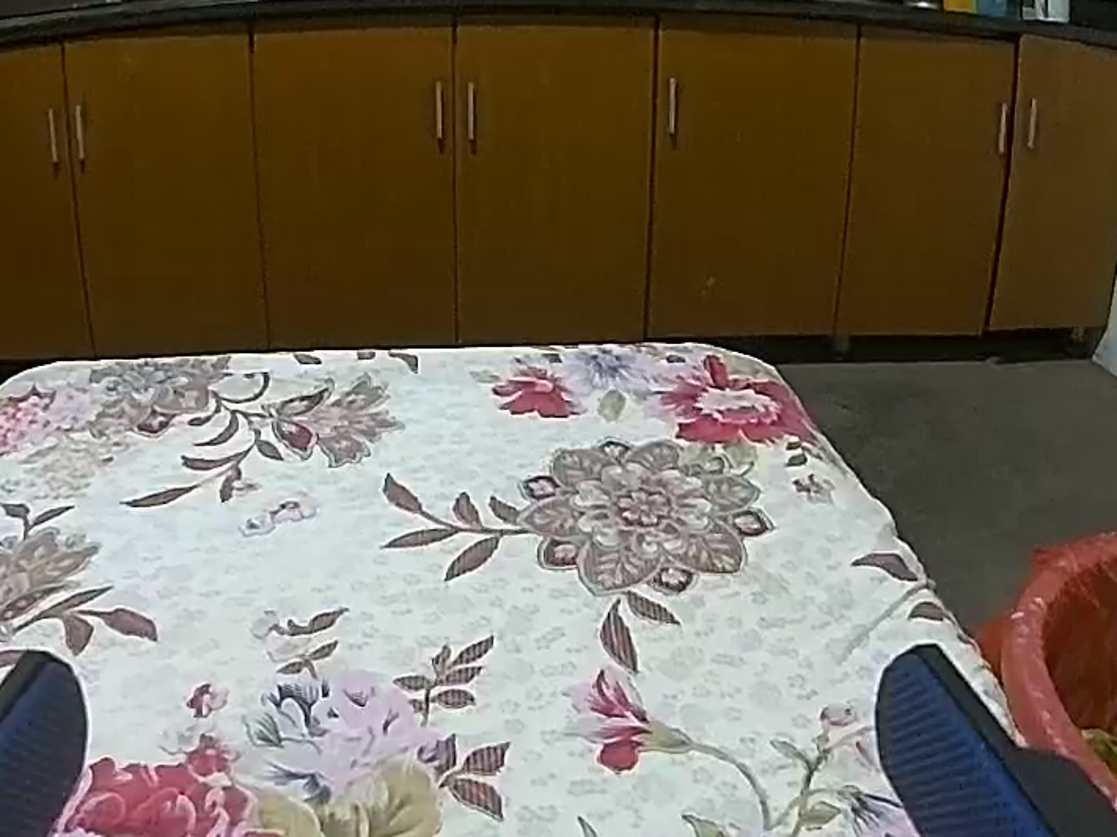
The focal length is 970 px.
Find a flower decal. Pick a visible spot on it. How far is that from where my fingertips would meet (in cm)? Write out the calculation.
Where the fingertips would meet: at (482, 646), depth ≈ 13.1 cm
Flower decal: at (660, 514), depth ≈ 48.4 cm
Forward = object depth - fingertip depth = 48.4 - 13.1 = 35.3 cm
Right of the fingertips ≈ 9.0 cm
Down from the fingertips ≈ 2.6 cm
Distance = sqrt(forward^2 + right^2 + down^2) = sqrt(35.3^2 + 9.0^2 + 2.6^2) = 36.5 cm
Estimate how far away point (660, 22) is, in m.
1.70
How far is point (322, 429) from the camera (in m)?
0.58
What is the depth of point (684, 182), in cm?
182.4
